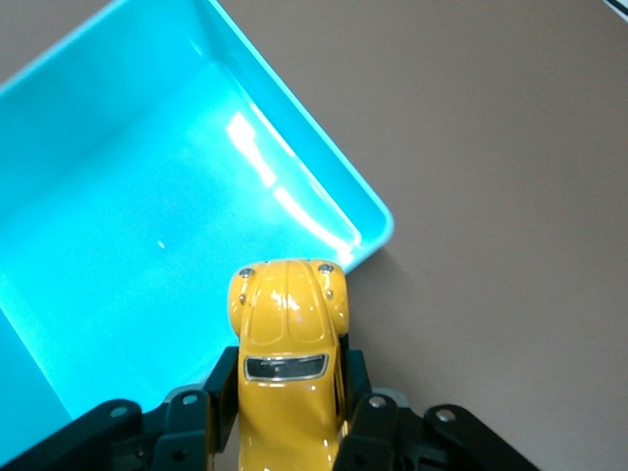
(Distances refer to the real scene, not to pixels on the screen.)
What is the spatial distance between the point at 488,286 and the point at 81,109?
37.1 cm

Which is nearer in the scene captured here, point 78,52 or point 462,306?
point 78,52

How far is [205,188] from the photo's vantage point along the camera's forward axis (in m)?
0.345

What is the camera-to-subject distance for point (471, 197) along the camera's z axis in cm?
33.4

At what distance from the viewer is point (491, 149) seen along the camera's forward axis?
33.8cm

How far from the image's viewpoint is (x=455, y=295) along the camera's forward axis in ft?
1.071

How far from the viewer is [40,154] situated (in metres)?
0.317

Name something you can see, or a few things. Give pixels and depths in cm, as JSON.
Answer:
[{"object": "glossy turquoise floor", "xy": [129, 226], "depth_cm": 34.4}]

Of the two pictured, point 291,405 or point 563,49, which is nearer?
point 291,405

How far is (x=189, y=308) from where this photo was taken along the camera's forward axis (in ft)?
1.097

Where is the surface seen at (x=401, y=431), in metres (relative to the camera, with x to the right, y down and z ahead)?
(0.024, 0.055, 0.108)

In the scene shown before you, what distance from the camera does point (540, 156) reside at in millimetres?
335

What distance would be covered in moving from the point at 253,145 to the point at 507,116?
0.231 m

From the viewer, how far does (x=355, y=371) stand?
139mm

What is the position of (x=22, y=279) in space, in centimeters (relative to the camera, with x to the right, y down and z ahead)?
(-26.9, 3.6, 34.4)

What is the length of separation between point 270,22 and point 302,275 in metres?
0.309

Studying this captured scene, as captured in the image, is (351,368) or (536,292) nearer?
(351,368)

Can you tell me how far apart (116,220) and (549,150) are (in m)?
0.396
